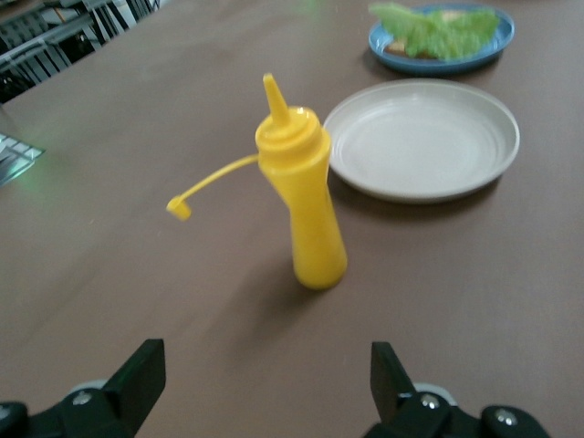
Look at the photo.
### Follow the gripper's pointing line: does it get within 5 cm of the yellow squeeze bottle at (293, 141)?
No.

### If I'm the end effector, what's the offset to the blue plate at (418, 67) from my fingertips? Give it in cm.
Right: 17.9 cm / up: 22.7 cm / forward: 33.2 cm.

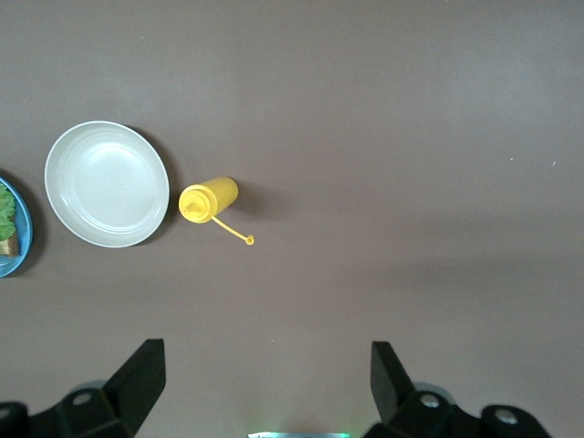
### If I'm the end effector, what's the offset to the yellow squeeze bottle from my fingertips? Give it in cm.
Left: 9.5 cm / up: 5.3 cm / forward: 26.1 cm.

